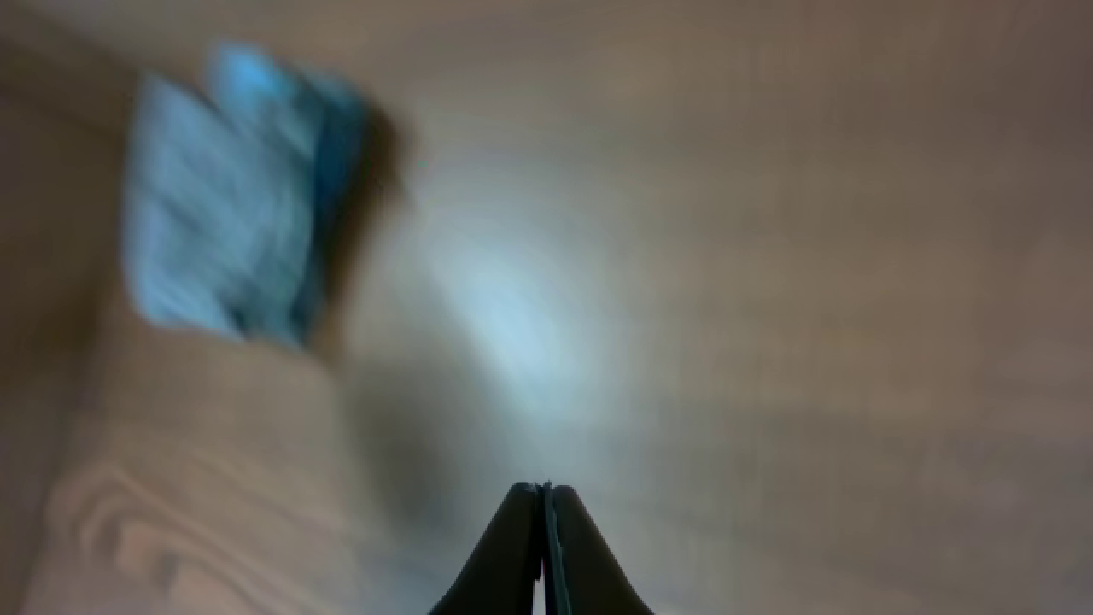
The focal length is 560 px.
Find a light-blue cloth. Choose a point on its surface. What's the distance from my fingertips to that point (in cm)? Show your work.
Where the fingertips would meet: pixel (540, 509), depth ≈ 9.5 cm
Light-blue cloth: pixel (245, 156), depth ≈ 44.9 cm
Forward = object depth − fingertip depth = 44.9 − 9.5 = 35.4 cm
Right of the fingertips ≈ -24.2 cm
Down from the fingertips ≈ -15.7 cm
Total distance = √(forward² + right² + down²) = √(35.4² + (-24.2)² + (-15.7)²) = 45.7 cm
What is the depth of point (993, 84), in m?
0.272
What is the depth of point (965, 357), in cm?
26.1
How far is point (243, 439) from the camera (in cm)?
52.3
